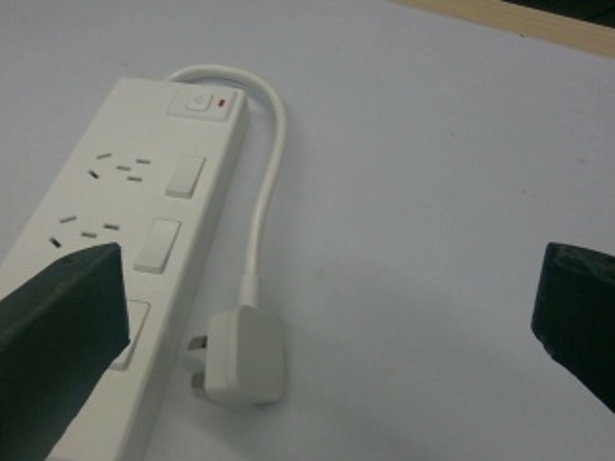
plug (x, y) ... (243, 356)
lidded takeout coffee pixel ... not found
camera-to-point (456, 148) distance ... 271 millimeters
